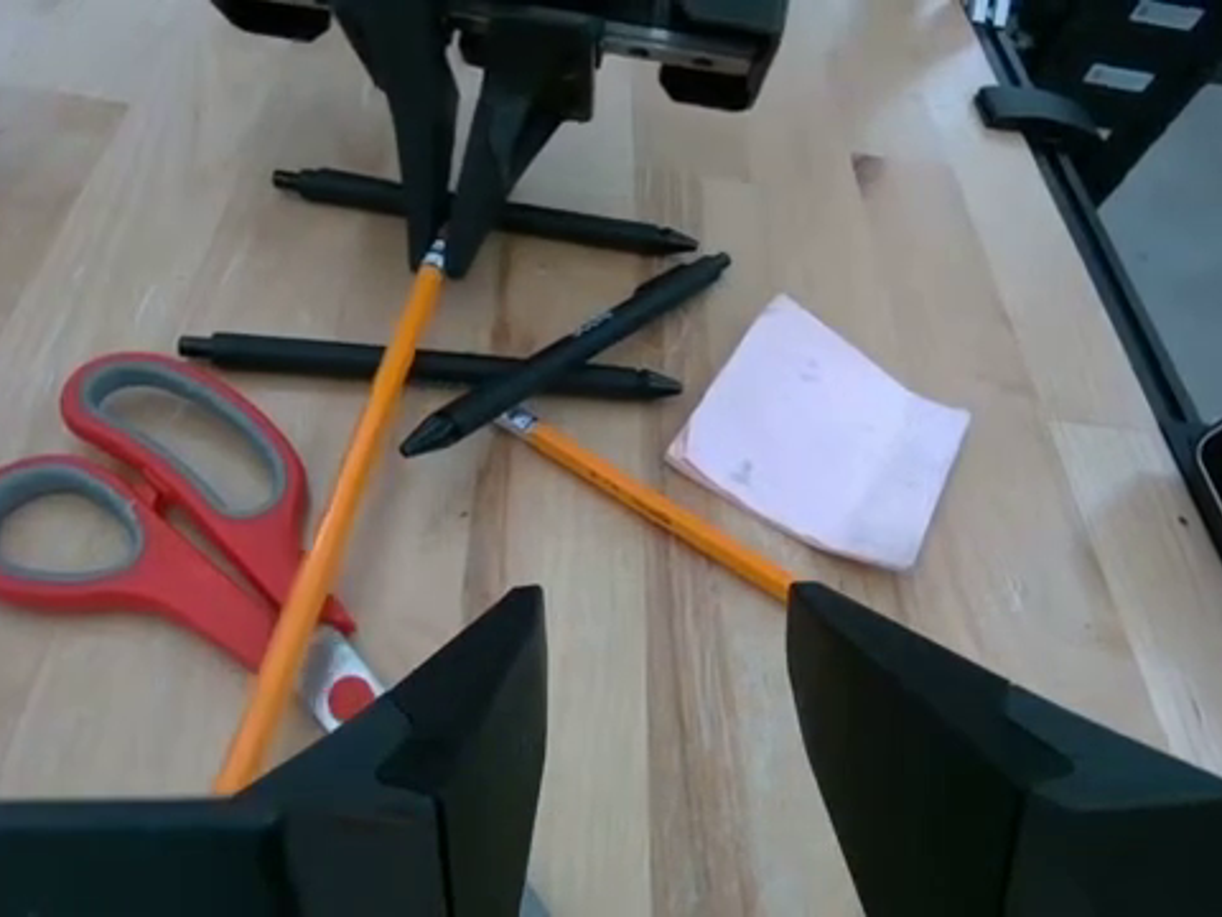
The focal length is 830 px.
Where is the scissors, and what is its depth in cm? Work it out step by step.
Position in the image: (166, 582)
Edge pixels: (18, 461), (298, 537)
Size in pixels = √((298 − 18)² + (537 − 461)²) = 290 px
True size ≈ 7.1 cm
Distance from the camera = focal length × true size ÷ size in pixels = 830 × 7.1 ÷ 290 = 20.3 cm
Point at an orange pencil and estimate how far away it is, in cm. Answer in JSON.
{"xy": [309, 589], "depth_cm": 18.8}
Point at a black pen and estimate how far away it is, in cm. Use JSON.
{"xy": [683, 281], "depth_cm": 27.0}
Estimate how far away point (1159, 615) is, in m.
0.234
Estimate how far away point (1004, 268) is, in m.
0.314
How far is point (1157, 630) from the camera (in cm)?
23.1
